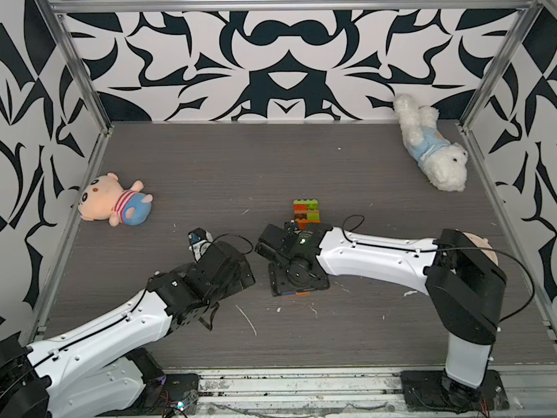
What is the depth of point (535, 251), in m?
0.959
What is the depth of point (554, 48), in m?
0.892
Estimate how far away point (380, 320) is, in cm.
84.7
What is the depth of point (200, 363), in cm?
79.7
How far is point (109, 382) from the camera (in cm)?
57.7
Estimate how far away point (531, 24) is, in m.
0.979
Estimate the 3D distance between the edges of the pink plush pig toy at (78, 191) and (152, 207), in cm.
18.3
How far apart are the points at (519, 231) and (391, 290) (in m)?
0.433
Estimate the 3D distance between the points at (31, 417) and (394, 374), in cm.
66.2
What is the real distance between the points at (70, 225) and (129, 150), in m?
0.283
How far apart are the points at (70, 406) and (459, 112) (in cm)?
125.3
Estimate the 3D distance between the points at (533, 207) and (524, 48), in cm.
42.0
